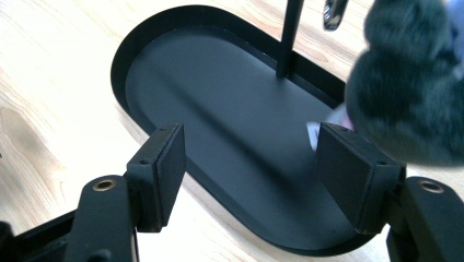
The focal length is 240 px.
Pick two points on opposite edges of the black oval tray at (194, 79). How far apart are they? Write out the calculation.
Real span: about 15.6 cm
Opposite edges: (202, 185), (315, 67)
Span in pixels = sqrt((315 - 202)^2 + (185 - 67)^2) = 163 px
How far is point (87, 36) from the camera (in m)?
0.299
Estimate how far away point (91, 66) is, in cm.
28.1
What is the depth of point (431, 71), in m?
0.097
